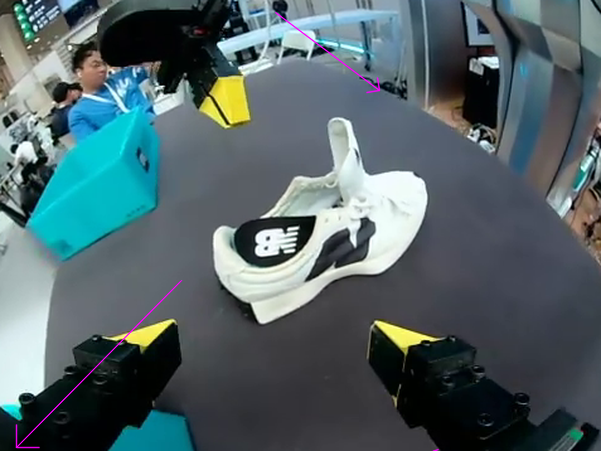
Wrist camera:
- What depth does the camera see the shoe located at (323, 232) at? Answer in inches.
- around 9.9 inches
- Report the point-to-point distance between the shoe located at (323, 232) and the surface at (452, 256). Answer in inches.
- around 7.6 inches
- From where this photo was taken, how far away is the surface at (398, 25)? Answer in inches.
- around 76.8 inches
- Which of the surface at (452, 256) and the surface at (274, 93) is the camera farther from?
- the surface at (274, 93)
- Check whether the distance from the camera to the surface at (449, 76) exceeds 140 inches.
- nope
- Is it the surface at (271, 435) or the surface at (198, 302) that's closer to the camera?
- the surface at (271, 435)
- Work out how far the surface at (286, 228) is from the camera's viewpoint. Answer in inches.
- around 11.1 inches
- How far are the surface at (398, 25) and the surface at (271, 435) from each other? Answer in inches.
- around 116.8 inches
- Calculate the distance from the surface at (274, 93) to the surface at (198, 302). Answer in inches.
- around 26.5 inches
